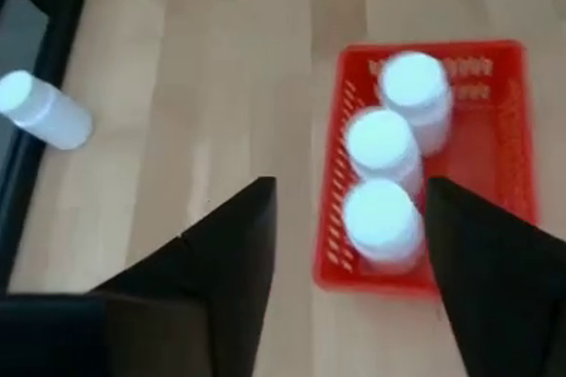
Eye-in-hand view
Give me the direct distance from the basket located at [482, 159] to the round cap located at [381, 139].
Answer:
Just about 0.102 m.
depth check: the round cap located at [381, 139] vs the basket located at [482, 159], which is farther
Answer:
The basket, I'd say.
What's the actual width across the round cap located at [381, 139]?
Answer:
That'd be about 0.037 m.
